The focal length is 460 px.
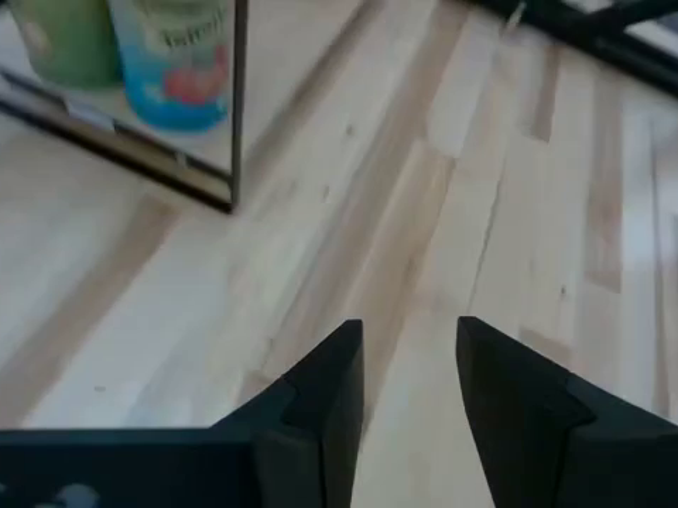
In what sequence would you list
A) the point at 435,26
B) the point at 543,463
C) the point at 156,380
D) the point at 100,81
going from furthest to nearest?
the point at 435,26
the point at 100,81
the point at 156,380
the point at 543,463

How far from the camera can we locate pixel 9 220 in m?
0.31

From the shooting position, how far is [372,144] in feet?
1.36

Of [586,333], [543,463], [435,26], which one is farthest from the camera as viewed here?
[435,26]

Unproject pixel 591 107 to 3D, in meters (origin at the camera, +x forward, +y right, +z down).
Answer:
(0.535, 0.306, -0.177)

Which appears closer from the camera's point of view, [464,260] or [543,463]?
[543,463]

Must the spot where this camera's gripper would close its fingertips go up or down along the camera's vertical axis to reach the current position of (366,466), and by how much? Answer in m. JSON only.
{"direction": "down", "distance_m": 0.108}

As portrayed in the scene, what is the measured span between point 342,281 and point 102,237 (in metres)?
0.16

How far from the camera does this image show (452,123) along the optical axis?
458mm

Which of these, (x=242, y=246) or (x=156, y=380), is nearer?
(x=156, y=380)

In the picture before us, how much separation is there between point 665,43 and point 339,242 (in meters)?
0.64

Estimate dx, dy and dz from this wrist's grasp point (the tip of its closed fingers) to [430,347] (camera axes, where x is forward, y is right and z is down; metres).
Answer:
(0.214, 0.048, 0.047)

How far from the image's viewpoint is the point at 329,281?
33.4 centimetres

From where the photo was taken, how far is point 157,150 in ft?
1.04

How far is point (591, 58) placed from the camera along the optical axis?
0.60m

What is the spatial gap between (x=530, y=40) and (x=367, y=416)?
0.54 m

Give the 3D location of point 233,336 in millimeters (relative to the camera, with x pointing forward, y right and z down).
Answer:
(298, -67, 53)

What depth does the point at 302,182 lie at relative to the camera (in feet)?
1.23

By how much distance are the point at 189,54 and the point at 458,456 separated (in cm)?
29.3

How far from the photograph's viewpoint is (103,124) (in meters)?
0.31

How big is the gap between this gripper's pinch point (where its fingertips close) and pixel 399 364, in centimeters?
21.2

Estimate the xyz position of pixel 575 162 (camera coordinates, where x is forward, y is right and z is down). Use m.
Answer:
(0.472, 0.253, -0.097)

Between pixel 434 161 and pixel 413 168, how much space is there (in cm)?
2.7

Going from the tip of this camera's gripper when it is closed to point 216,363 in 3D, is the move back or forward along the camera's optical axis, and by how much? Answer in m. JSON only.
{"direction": "forward", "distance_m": 0.179}

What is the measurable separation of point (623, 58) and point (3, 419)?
0.74m

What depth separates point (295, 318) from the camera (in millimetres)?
313

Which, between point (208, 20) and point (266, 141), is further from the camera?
point (266, 141)
